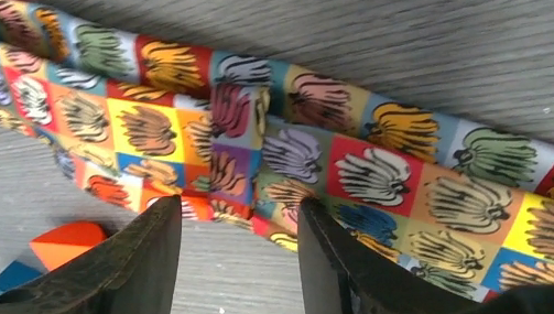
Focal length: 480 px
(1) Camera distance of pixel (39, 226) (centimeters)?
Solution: 24.6cm
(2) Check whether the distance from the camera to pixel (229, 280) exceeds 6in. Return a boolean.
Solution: true
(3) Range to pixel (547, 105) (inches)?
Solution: 4.2in
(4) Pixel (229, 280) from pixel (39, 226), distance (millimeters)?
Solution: 117mm
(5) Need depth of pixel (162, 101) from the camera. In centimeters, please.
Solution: 13.3cm
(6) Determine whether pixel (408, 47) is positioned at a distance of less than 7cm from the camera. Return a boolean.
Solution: false
